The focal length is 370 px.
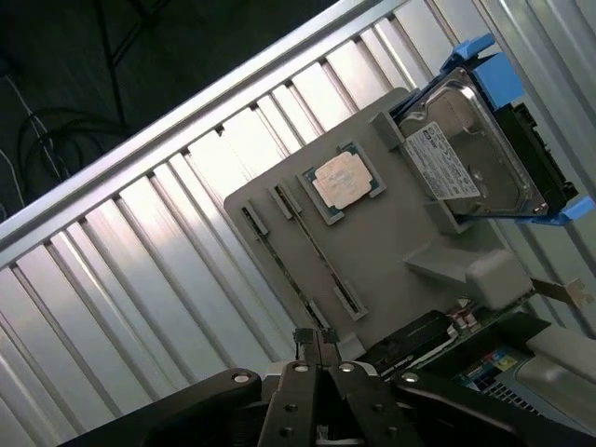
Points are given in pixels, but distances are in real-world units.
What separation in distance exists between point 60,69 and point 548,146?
135.1cm

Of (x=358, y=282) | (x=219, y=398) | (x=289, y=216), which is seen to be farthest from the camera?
(x=358, y=282)

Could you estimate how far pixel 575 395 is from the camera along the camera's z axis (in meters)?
0.254

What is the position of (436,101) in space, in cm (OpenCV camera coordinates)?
(9.1, -8.3, 23.9)

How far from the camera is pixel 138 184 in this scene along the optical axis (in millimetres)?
354

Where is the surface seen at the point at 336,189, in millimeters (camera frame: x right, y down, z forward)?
(36, -35, 335)

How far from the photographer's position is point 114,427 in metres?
0.078

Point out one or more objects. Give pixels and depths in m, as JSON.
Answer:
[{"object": "ram", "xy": [322, 256], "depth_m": 0.341}]

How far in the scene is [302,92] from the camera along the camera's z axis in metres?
0.353

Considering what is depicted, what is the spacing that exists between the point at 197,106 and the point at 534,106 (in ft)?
1.088

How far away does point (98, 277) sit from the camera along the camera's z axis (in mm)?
355

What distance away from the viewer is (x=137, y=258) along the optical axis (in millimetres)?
356

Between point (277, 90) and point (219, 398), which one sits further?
point (277, 90)

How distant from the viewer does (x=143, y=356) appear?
35.9 cm

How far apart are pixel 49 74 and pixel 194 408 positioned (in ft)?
4.657

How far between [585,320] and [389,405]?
1.292ft

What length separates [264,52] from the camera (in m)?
0.351
